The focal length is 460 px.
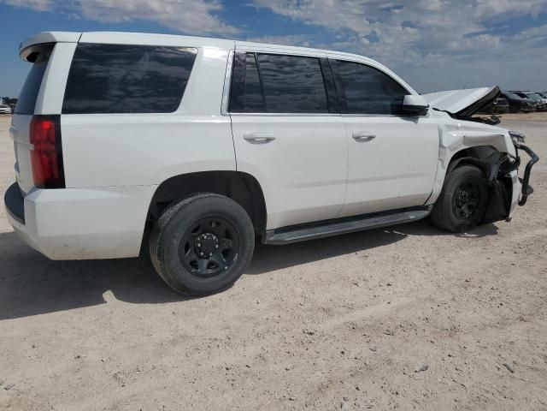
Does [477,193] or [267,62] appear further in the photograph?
[477,193]

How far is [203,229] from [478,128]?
3378 mm

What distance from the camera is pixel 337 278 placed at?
416 cm

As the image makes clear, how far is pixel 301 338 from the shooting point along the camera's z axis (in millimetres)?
3148

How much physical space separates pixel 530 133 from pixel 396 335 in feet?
59.7

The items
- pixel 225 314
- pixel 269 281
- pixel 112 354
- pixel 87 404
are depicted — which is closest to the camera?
pixel 87 404

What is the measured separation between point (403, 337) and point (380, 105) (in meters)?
2.38

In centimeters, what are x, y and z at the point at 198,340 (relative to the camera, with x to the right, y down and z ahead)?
(-50, 91, 312)

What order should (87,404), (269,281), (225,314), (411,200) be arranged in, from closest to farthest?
(87,404), (225,314), (269,281), (411,200)

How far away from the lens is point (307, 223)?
432cm

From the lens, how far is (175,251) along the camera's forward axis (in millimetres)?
3486

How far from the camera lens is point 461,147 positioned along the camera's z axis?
5082mm

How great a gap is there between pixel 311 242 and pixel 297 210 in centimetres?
112

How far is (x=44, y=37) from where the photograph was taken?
3.23 metres

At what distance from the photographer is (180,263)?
3.54 m

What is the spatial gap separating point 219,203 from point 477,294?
7.36 feet

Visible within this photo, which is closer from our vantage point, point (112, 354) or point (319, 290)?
point (112, 354)

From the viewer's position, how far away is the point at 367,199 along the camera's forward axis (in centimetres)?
451

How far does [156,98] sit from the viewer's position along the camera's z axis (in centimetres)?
339

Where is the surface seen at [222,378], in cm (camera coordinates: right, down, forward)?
(-30, 101, 271)

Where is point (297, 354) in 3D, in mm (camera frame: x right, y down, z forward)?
(155, 945, 2961)

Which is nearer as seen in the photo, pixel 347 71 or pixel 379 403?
pixel 379 403

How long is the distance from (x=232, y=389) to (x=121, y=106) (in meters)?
2.03
